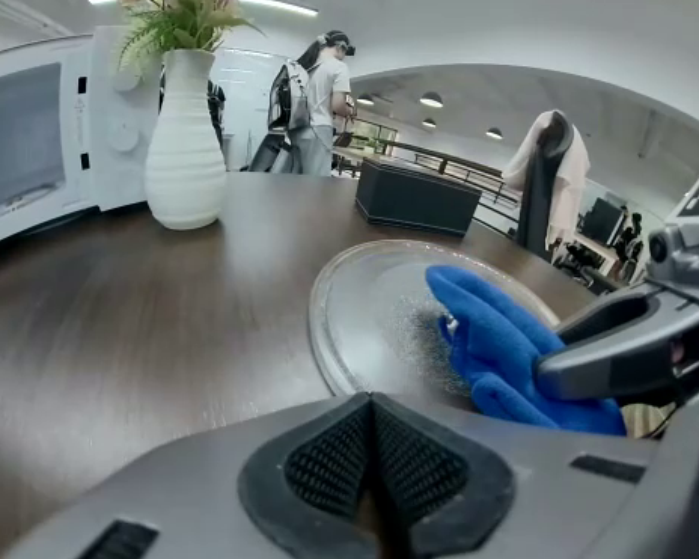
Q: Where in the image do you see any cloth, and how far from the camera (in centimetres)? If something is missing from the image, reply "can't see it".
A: (506, 342), 11.3 centimeters
